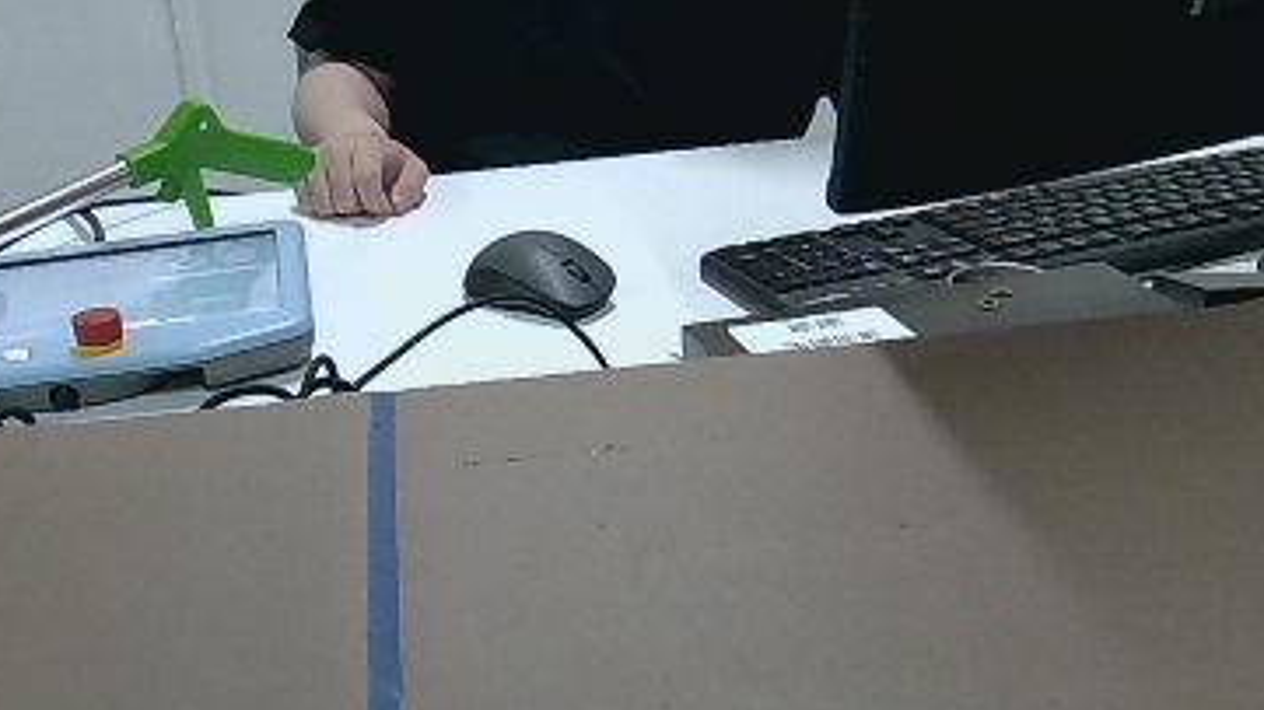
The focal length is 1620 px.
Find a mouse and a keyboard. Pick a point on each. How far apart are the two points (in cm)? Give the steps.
Mouse: at (540, 264), depth ≈ 102.3 cm
Keyboard: at (1188, 211), depth ≈ 103.7 cm
Difference in the image plane ≈ 41.7 cm
Depth difference = 103.7 - 102.3 = 1.4 cm
Straight-line distance = √(difference in the image plane² + depth difference²) = √(41.7² + 1.4²) = 41.7 cm
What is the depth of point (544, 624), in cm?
50.4
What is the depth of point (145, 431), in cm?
66.0
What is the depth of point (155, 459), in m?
0.634
